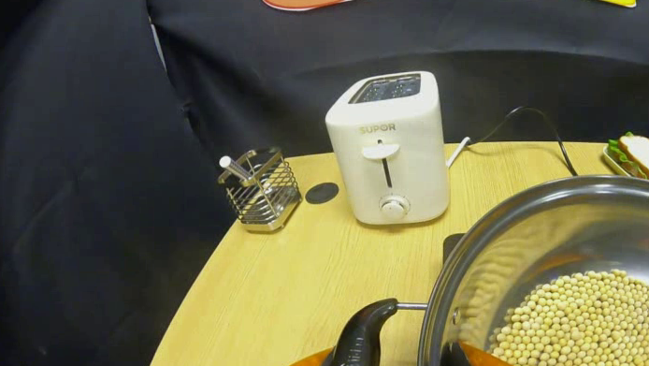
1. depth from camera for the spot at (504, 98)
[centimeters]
about 48.5 centimeters
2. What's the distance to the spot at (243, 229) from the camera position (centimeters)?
about 43.1 centimeters
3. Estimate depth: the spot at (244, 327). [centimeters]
about 27.3 centimeters
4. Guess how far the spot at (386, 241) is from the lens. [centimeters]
about 32.5 centimeters
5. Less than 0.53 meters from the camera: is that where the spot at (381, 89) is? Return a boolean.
true
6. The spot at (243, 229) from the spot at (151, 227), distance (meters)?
about 0.321 meters
